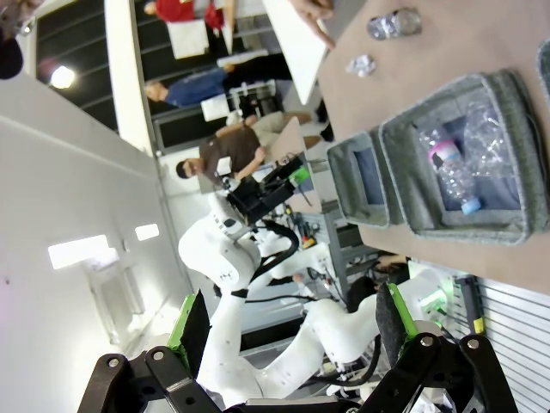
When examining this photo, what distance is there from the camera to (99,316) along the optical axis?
234.6 cm

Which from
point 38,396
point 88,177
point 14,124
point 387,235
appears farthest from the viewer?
point 88,177

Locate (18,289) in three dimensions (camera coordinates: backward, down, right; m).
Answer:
(-1.442, 0.461, -1.570)

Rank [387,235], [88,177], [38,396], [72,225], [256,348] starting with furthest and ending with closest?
1. [256,348]
2. [88,177]
3. [72,225]
4. [38,396]
5. [387,235]

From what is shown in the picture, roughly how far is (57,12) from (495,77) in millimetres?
8117

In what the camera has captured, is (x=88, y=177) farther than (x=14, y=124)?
Yes

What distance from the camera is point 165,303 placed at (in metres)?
4.243

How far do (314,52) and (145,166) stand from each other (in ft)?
14.756

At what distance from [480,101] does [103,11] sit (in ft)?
24.404

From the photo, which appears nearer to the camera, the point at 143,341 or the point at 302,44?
the point at 302,44

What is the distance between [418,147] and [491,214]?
0.200 metres

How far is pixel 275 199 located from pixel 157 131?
19.160 ft

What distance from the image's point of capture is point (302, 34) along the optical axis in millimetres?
1322

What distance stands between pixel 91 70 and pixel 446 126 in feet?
21.808

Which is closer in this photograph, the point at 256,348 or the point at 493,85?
the point at 493,85

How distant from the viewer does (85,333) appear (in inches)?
80.34

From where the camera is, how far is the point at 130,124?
5362 mm

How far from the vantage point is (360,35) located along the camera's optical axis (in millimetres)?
642

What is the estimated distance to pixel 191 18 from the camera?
3.682m

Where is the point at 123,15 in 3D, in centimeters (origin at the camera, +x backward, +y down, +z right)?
(-520.6, -423.9, -318.9)

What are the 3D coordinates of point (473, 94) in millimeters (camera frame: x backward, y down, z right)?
(-365, -173, 287)

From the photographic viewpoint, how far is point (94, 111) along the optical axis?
16.922 feet

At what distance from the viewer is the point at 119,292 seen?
289.5 centimetres
